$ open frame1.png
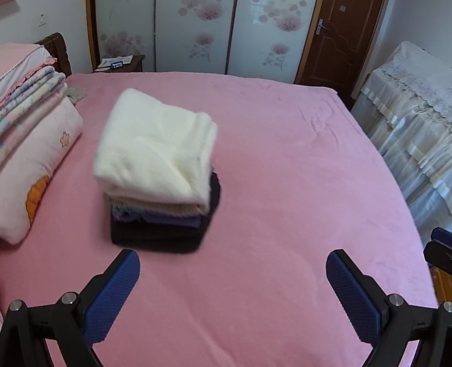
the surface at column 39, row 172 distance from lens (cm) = 60.1
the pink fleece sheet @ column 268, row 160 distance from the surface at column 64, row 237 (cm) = 86.7
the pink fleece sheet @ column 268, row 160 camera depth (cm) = 93.8
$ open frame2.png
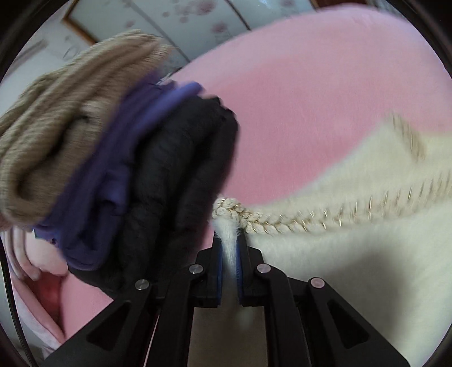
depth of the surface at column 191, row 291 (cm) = 6.4
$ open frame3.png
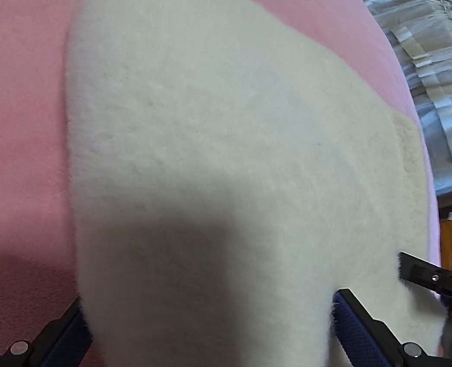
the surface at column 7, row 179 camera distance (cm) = 10.4
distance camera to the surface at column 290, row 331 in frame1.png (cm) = 50.1
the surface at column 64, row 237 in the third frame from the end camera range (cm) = 62.1
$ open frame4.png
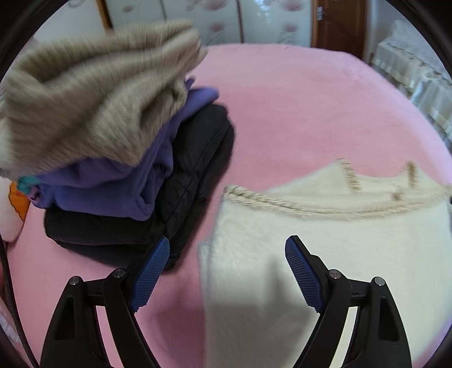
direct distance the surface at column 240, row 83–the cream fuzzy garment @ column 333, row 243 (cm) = 47.4
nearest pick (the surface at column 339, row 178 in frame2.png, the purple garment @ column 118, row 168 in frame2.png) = surface at column 339, row 178 in frame2.png
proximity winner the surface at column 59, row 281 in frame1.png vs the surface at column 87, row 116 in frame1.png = surface at column 59, row 281 in frame1.png
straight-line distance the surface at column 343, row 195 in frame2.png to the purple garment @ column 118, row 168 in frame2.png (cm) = 18.2
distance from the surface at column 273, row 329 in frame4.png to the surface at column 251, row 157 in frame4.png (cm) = 25.0
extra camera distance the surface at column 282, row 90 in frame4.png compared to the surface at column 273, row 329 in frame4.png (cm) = 25.9
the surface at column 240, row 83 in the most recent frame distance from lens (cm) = 44.3
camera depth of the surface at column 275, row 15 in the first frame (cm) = 161.4
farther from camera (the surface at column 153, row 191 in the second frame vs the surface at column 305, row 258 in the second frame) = surface at column 153, row 191 in the second frame
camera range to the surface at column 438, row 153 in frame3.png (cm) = 72.8
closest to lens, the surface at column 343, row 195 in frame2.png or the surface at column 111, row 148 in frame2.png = surface at column 343, row 195 in frame2.png
